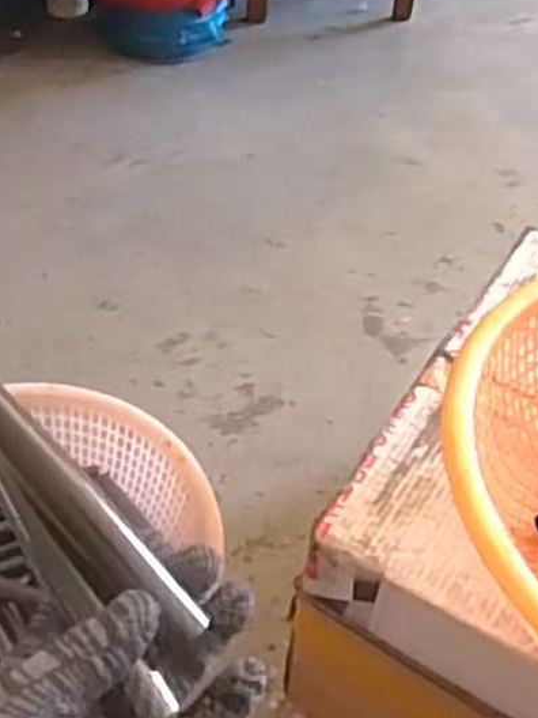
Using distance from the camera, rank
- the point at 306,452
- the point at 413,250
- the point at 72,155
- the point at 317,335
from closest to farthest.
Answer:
the point at 306,452 → the point at 317,335 → the point at 413,250 → the point at 72,155

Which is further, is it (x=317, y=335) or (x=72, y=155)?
(x=72, y=155)

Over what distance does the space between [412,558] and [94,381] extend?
0.58 m

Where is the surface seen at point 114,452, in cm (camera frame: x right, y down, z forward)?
(-16.6, 10.0, 99.1)

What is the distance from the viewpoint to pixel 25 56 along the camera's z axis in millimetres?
1663

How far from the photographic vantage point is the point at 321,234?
1355mm

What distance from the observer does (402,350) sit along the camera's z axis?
1242 mm

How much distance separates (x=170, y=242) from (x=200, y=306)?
0.452 ft

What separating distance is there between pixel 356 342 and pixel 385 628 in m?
0.55

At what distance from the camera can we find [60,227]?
136.8 cm

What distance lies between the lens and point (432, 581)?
67.2cm

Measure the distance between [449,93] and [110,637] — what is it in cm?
148.0

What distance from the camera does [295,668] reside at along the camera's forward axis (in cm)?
83.8

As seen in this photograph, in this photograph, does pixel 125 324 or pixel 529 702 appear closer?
pixel 529 702

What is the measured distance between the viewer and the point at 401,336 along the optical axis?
1.25 meters

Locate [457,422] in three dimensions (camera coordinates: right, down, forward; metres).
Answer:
(0.122, 0.041, 0.613)

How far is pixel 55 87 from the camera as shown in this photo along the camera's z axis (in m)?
1.60

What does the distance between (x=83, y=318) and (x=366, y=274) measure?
390mm

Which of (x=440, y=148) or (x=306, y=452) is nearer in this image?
(x=306, y=452)

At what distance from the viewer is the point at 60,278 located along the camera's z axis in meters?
1.29

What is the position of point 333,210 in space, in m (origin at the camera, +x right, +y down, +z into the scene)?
(0.096, -0.223, 1.392)

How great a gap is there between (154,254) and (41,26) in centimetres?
68.2

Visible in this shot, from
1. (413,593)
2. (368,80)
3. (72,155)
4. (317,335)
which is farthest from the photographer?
(368,80)
